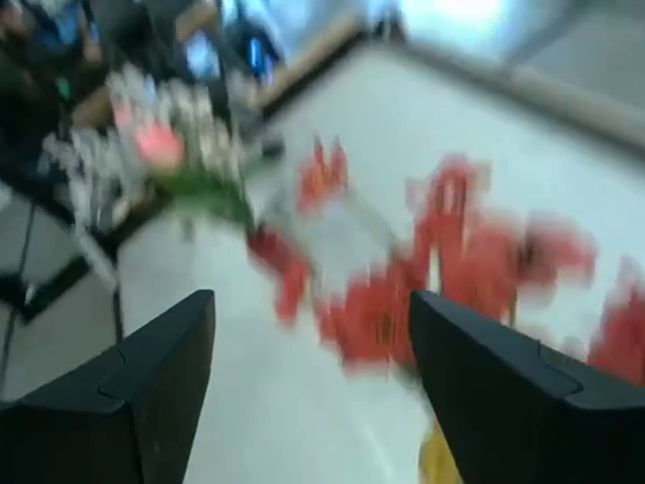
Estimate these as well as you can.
> Does point (262, 360) appear closer to the camera than point (350, 112) in this picture? (yes/no)
yes
> Does point (640, 287) appear closer to the camera than point (121, 34) in this picture? (yes/no)
yes
> Does point (571, 183) appear closer to the camera than point (94, 327) in this picture? (yes/no)
yes
> How far back from the lens is point (543, 313)?
approximately 46.7 cm
